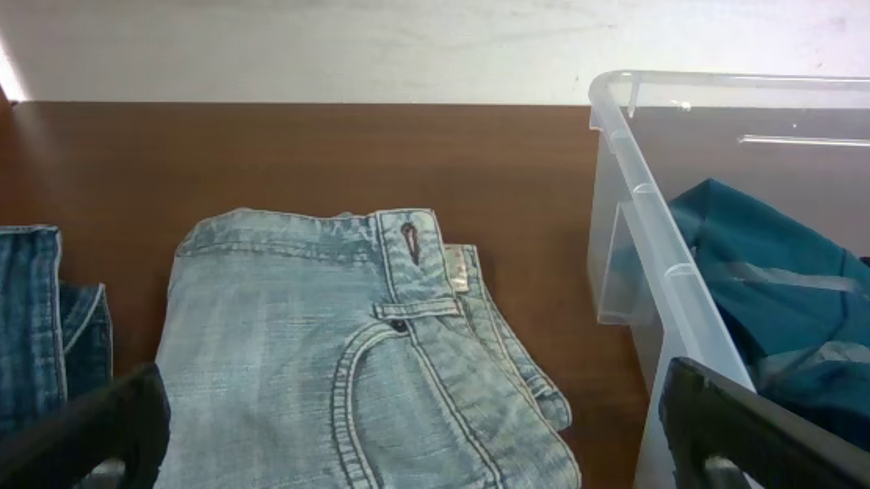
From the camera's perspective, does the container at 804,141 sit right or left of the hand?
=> Right
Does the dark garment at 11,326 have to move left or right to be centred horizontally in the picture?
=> Right
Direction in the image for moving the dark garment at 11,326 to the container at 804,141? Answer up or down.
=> Up
